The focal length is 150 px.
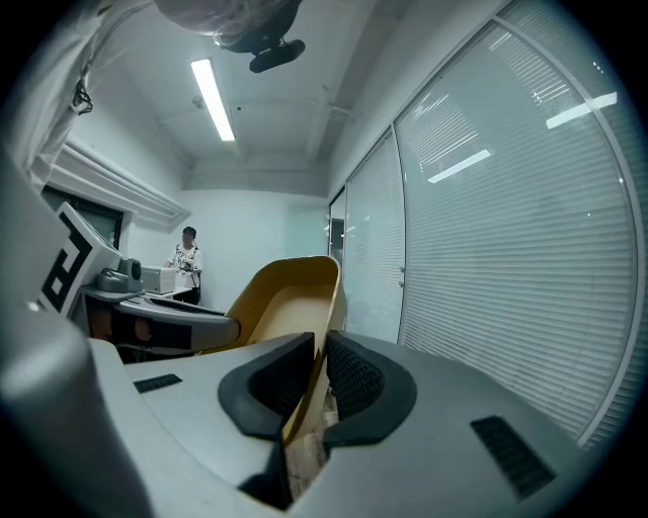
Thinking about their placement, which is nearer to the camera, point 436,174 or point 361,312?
point 436,174

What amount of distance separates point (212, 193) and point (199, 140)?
1.027 meters

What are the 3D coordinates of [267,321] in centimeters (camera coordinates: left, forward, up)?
(5.7, 15.3, -7.2)

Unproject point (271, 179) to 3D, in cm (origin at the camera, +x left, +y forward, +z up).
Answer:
(92.2, 265.4, 141.8)

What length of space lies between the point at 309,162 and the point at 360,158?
5.646ft

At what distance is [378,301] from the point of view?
112.6 cm

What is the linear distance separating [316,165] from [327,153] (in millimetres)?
330

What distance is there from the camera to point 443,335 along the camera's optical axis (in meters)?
0.552

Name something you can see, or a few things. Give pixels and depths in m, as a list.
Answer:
- container (284, 303): 0.165 m

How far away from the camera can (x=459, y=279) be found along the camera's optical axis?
0.526 m

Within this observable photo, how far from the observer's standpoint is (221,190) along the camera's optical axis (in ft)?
7.964

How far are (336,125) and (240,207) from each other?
2.162 metres

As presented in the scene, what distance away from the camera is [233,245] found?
2.460 meters

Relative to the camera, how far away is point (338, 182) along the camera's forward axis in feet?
7.367

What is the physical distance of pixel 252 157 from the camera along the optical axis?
101.69 inches

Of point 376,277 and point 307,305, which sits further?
point 376,277

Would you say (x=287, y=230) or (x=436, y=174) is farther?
(x=287, y=230)

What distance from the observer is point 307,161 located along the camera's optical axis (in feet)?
9.234
